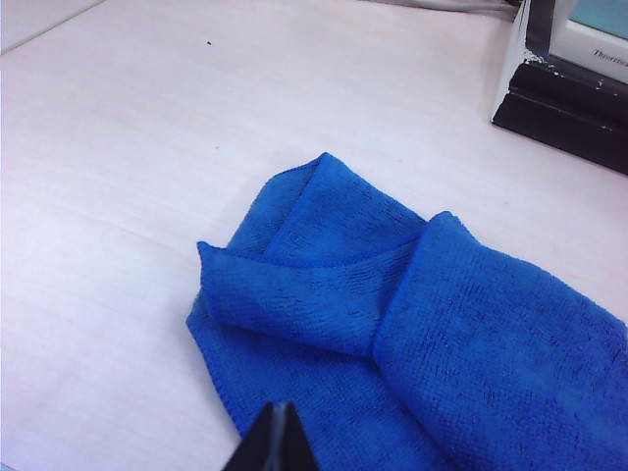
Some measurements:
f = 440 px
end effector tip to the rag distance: 9.7 cm.
